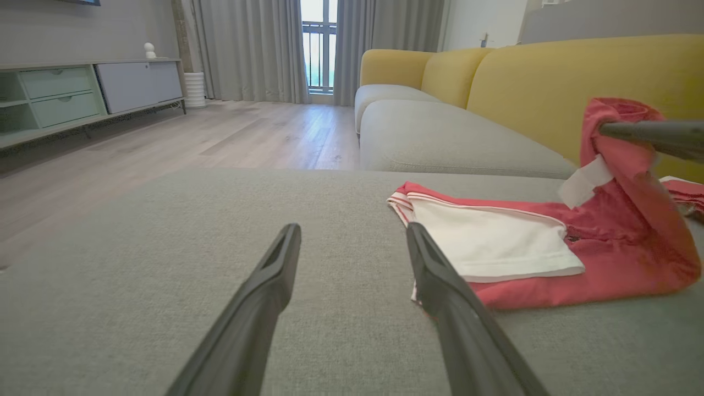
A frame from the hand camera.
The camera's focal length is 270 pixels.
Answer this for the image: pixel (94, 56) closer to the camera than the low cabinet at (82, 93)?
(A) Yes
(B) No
B

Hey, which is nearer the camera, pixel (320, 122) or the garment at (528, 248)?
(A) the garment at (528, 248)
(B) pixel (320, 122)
A

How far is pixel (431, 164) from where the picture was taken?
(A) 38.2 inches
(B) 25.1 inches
B

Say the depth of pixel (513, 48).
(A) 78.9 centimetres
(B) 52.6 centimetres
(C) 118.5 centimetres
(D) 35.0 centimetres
C

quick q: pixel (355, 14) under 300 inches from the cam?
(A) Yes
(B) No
A

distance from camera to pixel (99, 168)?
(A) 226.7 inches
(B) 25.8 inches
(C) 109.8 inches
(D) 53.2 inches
D

